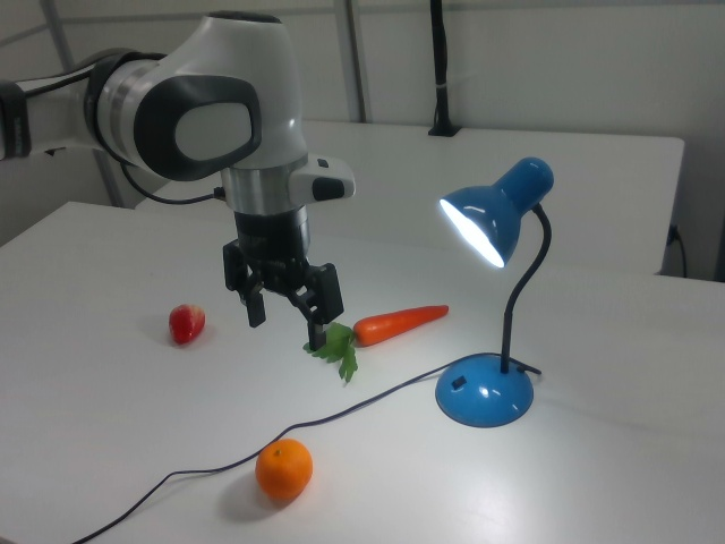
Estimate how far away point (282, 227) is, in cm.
67.9
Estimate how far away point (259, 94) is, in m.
0.605
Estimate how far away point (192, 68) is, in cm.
56.7
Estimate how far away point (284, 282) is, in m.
0.718
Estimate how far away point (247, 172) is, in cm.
64.1
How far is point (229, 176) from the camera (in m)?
0.654
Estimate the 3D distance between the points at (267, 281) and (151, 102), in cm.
25.2
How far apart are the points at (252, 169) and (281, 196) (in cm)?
3.9
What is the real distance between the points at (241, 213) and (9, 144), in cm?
21.6
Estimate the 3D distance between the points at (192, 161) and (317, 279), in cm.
18.4
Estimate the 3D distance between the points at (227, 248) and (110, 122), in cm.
21.3
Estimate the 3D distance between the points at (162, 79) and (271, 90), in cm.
9.7
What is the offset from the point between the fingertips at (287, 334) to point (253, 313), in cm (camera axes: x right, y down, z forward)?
-4.0, -2.4, 0.9
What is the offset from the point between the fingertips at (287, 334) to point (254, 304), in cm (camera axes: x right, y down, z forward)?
-3.8, -3.5, 0.7
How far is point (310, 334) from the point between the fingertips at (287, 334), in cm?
5.3
